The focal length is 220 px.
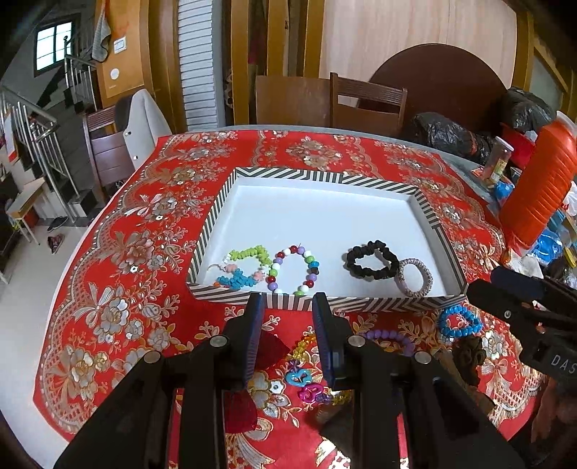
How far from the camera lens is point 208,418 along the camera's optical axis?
4.3 centimetres

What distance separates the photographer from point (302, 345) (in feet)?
0.665

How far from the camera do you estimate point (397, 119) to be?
87.3cm

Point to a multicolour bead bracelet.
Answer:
(313,265)

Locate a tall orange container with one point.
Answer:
(541, 180)

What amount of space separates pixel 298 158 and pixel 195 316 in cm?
38.5

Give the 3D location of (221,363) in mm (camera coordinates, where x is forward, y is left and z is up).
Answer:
(70, 24, -44)

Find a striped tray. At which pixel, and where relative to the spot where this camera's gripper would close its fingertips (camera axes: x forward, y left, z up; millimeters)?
(325, 175), offset (226, -60, 147)

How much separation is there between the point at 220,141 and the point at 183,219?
30.8 centimetres

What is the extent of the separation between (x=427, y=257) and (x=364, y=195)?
15.7cm

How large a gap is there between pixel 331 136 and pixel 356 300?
0.511m

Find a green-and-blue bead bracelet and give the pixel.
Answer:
[249, 253]

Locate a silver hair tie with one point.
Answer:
(427, 274)

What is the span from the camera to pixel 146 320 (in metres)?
0.206

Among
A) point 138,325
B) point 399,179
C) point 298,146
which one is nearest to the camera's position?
point 138,325

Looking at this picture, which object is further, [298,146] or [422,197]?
[298,146]

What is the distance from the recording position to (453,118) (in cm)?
87.2

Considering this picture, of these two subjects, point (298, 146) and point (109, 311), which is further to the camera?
point (298, 146)

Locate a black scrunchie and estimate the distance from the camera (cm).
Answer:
(361, 269), 25.5 cm

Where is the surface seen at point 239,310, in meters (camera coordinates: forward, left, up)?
(0.228, 0.053, -0.074)

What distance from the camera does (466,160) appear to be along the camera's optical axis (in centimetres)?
65.0

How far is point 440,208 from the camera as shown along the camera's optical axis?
377mm

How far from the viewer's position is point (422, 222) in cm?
33.0
